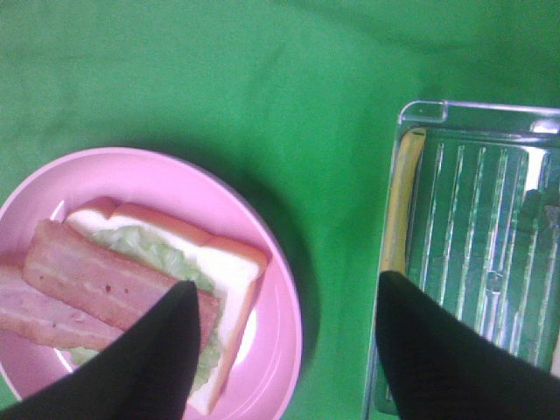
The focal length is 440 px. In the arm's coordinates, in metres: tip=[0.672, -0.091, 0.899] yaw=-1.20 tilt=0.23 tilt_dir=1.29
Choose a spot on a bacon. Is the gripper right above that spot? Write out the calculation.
Bacon: at (92, 277)
Where the gripper would land: (321, 189)
Offset right in the image ≈ -0.136 m
Offset up in the image ≈ -0.053 m
Image right, in the arm's axes = (cos(yaw), sin(yaw)) = (cos(-1.20), sin(-1.20)) = (0.362, -0.932)
Image up, in the arm's axes = (-sin(yaw), cos(yaw)) = (0.932, 0.362)
Move = offset right * image right + offset up * image up = -0.136 * (0.362, -0.932) + (-0.053) * (0.932, 0.362) = (-0.099, 0.108) m
New position = tip + move = (0.672, -0.091) + (-0.099, 0.108) = (0.573, 0.017) m
Length of the move = sqrt((-0.099)^2 + 0.108^2) = 0.147 m
Lined up (within 0.02 m)? 0.147 >= 0.02, so no
